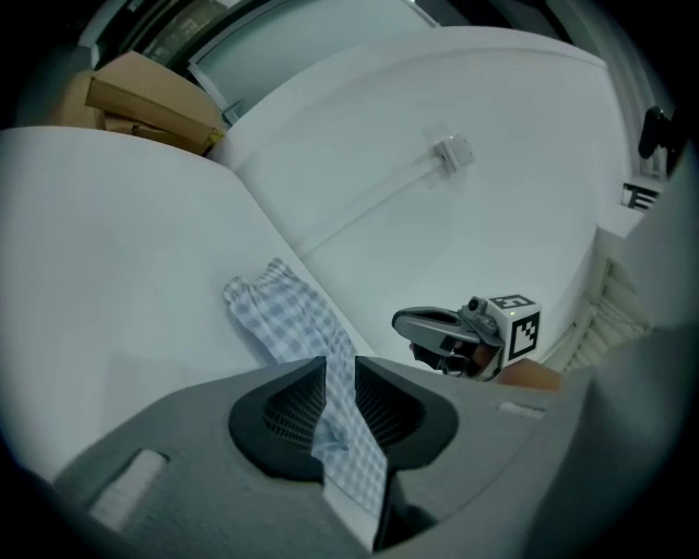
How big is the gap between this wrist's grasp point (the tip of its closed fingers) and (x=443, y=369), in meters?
0.160

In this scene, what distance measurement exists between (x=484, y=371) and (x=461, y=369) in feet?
0.098

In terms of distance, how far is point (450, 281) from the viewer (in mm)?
500

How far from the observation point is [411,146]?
0.335 metres

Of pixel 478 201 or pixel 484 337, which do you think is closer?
pixel 484 337

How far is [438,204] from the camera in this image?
400 mm

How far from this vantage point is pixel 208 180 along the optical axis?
218 millimetres

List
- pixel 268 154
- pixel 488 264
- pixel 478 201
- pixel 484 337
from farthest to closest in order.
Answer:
pixel 488 264, pixel 478 201, pixel 268 154, pixel 484 337

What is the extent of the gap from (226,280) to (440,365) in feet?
0.953

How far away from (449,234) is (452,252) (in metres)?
0.062

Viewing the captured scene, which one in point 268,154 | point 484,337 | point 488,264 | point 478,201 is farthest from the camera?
point 488,264

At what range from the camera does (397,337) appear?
0.587 metres

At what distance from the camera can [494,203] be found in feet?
1.289

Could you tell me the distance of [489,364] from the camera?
139 mm

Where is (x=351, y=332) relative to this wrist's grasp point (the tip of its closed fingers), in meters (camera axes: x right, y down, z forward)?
(0.001, 0.090, 0.310)

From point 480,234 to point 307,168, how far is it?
54.0 centimetres

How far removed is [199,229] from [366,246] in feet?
1.207

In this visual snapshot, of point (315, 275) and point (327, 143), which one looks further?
point (315, 275)

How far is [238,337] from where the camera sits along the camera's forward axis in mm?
146

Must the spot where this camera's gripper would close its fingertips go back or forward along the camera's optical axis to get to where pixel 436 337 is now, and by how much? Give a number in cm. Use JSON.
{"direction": "forward", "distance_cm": 5.8}

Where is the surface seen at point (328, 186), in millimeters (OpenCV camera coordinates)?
(-47, -225, 372)

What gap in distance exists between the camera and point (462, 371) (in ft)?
0.537

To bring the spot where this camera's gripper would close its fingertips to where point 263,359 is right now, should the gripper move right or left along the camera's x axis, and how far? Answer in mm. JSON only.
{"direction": "left", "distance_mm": 99}

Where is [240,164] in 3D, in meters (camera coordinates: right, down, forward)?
(-0.267, -0.285, 0.322)

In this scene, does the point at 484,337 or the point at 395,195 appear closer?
the point at 484,337

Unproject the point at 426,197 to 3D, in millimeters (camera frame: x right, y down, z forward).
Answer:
(211, -217, 391)

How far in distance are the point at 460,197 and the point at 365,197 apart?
279mm
